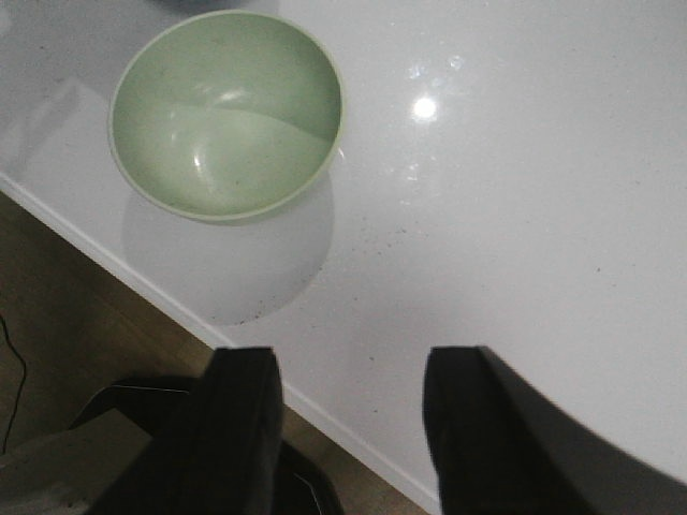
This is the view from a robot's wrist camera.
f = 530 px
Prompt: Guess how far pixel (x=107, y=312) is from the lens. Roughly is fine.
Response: That's 109 cm.

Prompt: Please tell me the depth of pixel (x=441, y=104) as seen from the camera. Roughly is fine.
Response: That's 36 cm.

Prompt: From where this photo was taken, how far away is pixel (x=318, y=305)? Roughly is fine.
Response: It's about 32 cm away.

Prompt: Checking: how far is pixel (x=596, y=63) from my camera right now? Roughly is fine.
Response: It's 37 cm away.

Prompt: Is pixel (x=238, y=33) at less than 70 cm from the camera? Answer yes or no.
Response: Yes.

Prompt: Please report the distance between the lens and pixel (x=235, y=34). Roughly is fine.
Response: Depth: 32 cm.

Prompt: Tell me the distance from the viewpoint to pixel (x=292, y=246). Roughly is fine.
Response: It's 33 cm away.

